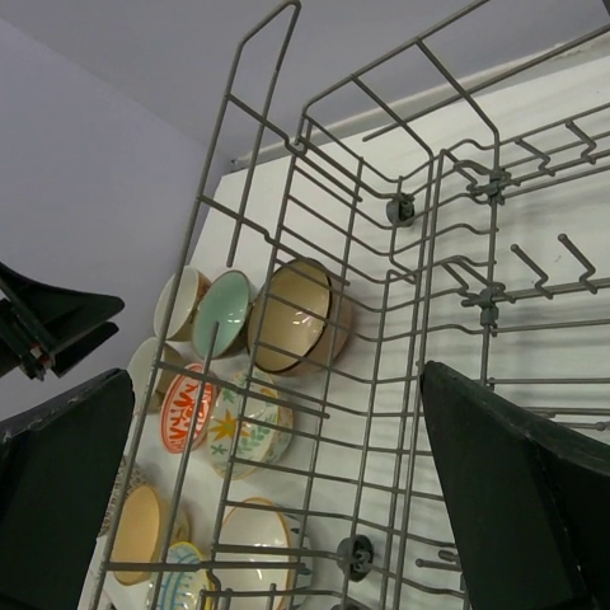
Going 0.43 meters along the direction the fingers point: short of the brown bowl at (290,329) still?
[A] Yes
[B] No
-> B
